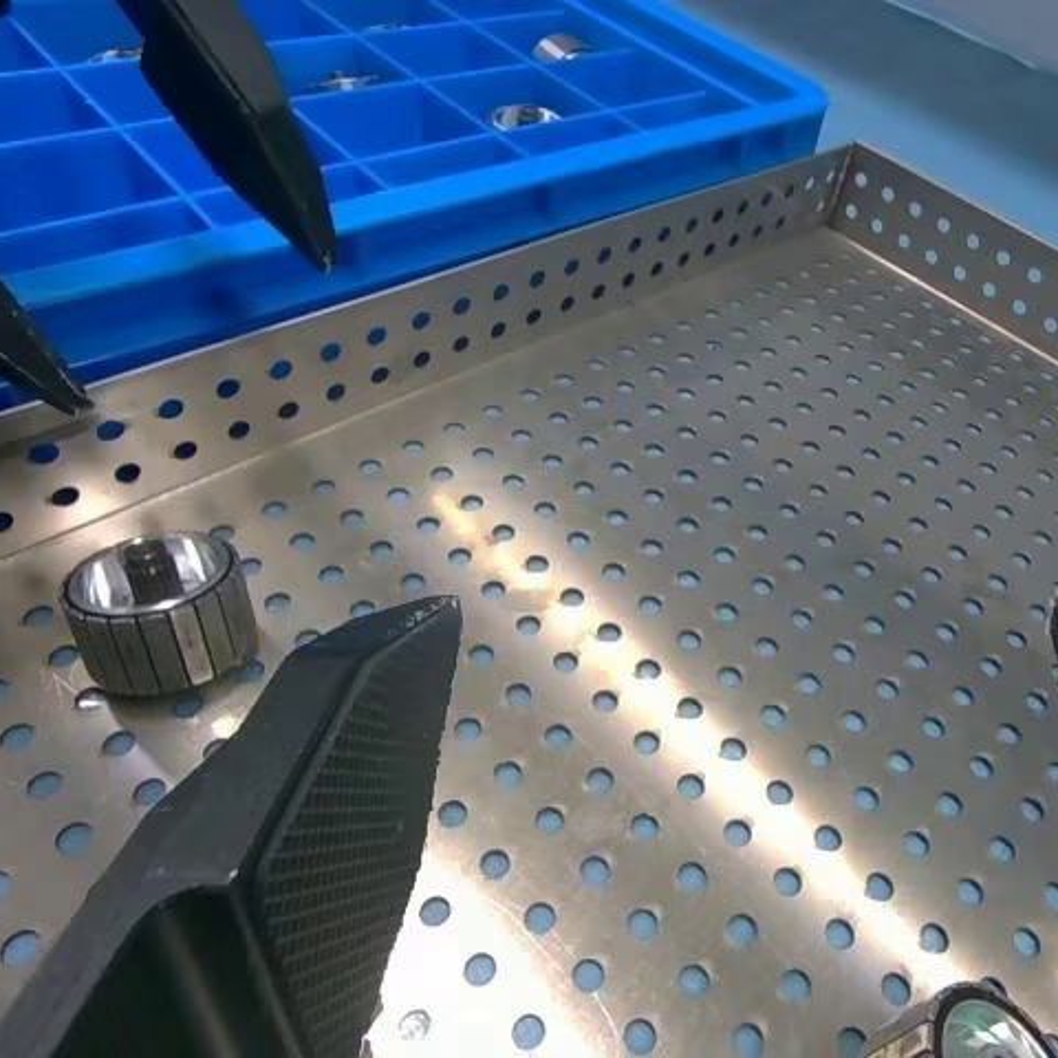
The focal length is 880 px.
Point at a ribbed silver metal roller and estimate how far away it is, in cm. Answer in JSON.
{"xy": [157, 611], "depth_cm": 19.9}
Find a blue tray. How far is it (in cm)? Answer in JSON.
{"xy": [137, 263], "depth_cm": 25.6}
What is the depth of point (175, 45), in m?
0.174
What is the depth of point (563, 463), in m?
0.298
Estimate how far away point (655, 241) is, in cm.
35.4
